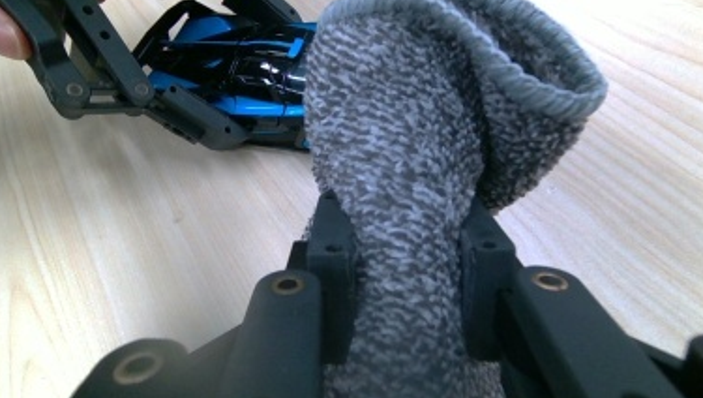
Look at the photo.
What's the distance from my viewpoint to the point at (542, 79)? -> The depth at the point at (542, 79) is 8.4cm.
Tell me if the point at (402, 318) is nearer to the camera than 20cm. Yes or no? -> yes
Check if the point at (463, 21) is closer to camera than the point at (302, 15). Yes or no? -> yes
What depth would a depth sensor at the camera report for the point at (392, 389)? -> The point at (392, 389) is at a depth of 7.1cm.
Report the depth value at the point at (154, 34). -> The point at (154, 34) is at a depth of 20.3cm.
Is the point at (685, 216) in excess of 30cm from the lens? Yes or no? -> no
How far does the point at (463, 21) sit from the point at (402, 318)? -> In the real scene, the point at (402, 318) and the point at (463, 21) are separated by 5.9cm, point to point.
